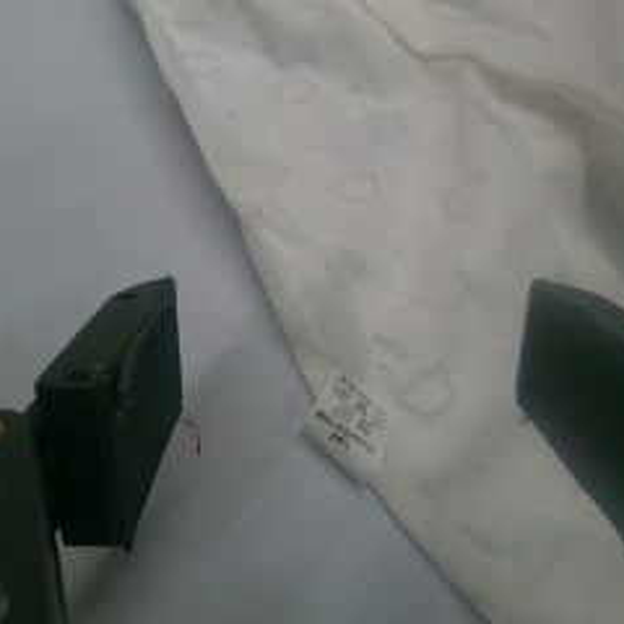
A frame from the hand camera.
**If the garment @ column 409, row 126 were nudged toward the picture's centre line, which way would it travel, left or right?**
left

**If the hand sits mid-frame, which side of it, left or right, has more room to spare because of the garment @ column 409, row 126?**
left

